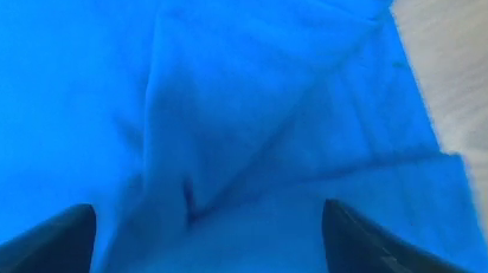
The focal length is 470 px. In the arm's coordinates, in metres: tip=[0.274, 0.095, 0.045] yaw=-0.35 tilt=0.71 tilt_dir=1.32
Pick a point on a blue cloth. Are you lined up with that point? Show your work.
Blue cloth: pixel (183, 66)
Where the gripper would land if lowered vertically: (212, 203)
Offset right in the image ≈ -0.010 m
Offset up in the image ≈ 0.047 m
Image right, in the arm's axes = (cos(yaw), sin(yaw)) = (cos(-0.35), sin(-0.35)) = (0.939, -0.343)
Image up, in the arm's axes = (-sin(yaw), cos(yaw)) = (0.343, 0.939)
Move = offset right * image right + offset up * image up = -0.010 * (0.939, -0.343) + 0.047 * (0.343, 0.939) = (0.007, 0.048) m
New position = tip + move = (0.274, 0.095) + (0.007, 0.048) = (0.281, 0.143) m
Length of the move = sqrt(0.007^2 + 0.048^2) = 0.049 m
Lined up (within 0.02 m)? 0.049 >= 0.02, so no
